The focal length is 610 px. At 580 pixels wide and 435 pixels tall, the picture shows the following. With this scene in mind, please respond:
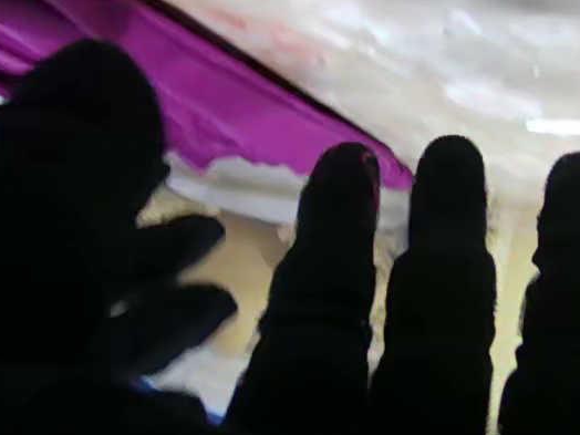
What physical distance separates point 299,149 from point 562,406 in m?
0.235

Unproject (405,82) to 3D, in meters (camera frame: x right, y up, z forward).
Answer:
(0.042, 0.049, 0.211)

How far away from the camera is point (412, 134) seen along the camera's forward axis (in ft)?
0.890

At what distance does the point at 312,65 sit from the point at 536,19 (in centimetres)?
10.0

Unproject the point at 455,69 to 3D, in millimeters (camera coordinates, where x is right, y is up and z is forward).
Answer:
(53, 48, 186)

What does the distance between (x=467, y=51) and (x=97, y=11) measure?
0.132 meters

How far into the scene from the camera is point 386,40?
183 mm

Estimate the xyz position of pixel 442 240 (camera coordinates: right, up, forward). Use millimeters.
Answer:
(32, -5, 123)

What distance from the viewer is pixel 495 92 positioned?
0.193m

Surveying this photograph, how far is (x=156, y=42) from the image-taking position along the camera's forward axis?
0.780ft

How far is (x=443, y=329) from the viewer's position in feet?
0.371

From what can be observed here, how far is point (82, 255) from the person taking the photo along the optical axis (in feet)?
0.245

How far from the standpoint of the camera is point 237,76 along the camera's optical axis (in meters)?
0.263

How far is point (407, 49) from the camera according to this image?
0.601 feet

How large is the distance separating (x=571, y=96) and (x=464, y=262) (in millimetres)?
91

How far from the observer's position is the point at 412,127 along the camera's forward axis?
0.260 m

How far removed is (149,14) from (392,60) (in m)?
0.092
